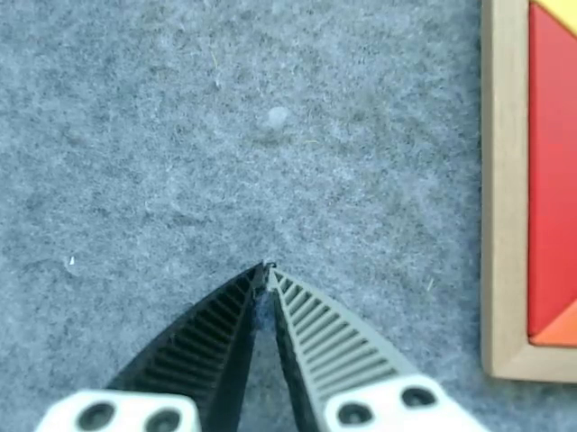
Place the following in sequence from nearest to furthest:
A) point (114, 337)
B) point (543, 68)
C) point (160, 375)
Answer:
point (160, 375) → point (543, 68) → point (114, 337)

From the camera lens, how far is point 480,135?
0.417ft

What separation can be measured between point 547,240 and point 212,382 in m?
0.098

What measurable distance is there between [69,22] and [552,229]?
0.568ft

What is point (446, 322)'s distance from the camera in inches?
4.96

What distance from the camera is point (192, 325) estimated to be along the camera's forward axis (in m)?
0.100

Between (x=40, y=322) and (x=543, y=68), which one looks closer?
(x=543, y=68)

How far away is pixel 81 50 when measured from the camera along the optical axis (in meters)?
0.147

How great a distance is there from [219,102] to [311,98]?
0.031 metres

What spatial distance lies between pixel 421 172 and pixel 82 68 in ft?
0.404

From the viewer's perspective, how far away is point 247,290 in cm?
11.7

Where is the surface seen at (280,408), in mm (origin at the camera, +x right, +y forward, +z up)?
(-2, 131, -61)

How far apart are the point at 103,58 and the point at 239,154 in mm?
61

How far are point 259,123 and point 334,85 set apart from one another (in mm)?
27

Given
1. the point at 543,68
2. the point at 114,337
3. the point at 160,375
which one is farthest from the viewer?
the point at 114,337

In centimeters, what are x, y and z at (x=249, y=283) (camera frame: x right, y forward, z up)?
(-1.1, 11.9, -2.0)

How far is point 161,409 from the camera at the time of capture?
0.072 m

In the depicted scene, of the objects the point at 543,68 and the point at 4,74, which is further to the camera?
the point at 4,74

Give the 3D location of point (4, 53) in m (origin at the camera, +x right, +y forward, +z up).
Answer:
(-0.106, 0.151, 0.061)

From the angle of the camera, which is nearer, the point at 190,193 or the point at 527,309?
the point at 527,309

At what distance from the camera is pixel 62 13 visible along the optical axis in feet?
0.487

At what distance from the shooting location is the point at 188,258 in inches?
5.43

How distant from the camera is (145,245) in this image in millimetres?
140
